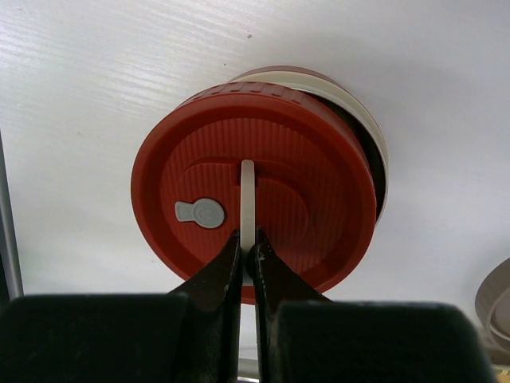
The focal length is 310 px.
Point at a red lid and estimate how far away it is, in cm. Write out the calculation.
Location: (314, 195)
Edge pixels: (133, 171), (374, 195)
Apparent size = sqrt((374 - 133)^2 + (195 - 171)^2) = 242 px
Physical size ≈ 10.7 cm
Depth = focal length * physical size / apparent size = 310 * 10.7 / 242 = 13.7 cm
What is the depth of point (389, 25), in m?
0.165
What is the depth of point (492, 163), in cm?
19.5
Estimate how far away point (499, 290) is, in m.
0.230
